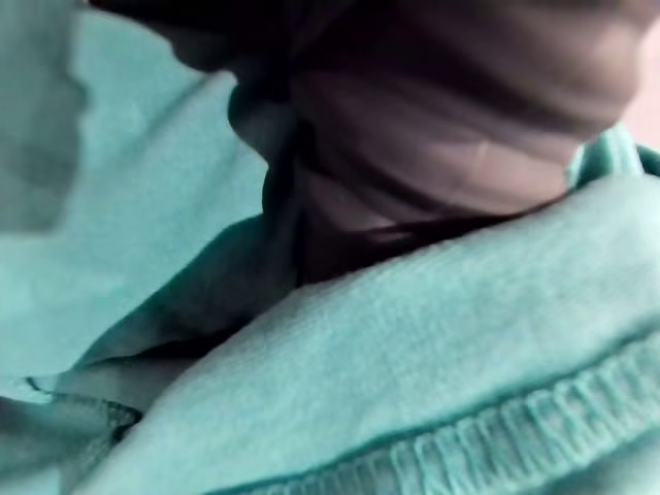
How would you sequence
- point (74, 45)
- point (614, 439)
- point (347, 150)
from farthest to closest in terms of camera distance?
point (74, 45) → point (347, 150) → point (614, 439)

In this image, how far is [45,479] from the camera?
0.093 m

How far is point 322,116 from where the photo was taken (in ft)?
0.215

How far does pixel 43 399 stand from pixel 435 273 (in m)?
0.132

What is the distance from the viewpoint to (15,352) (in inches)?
3.88

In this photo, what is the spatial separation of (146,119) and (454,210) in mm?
95

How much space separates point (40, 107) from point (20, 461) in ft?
0.362

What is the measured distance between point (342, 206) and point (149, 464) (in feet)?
0.219

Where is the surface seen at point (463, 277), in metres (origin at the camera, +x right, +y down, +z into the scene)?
(0.024, 0.004, 0.059)

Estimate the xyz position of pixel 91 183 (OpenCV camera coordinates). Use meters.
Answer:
(-0.079, -0.024, 0.100)

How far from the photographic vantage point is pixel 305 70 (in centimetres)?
6.3

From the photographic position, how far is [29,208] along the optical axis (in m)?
0.098

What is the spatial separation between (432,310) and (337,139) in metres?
0.040

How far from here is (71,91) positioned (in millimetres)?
95

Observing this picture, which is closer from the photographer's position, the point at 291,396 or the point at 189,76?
the point at 291,396

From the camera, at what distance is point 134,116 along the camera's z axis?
0.097 metres

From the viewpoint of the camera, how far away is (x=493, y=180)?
60 mm

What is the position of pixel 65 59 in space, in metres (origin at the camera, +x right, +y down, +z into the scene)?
(-0.082, -0.059, 0.092)

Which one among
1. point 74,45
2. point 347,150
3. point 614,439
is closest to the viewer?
point 614,439

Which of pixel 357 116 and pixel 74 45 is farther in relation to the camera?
pixel 74 45

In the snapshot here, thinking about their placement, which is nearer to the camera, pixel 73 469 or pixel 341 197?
pixel 341 197

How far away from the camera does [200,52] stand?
0.093 meters

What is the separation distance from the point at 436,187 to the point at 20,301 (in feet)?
0.421
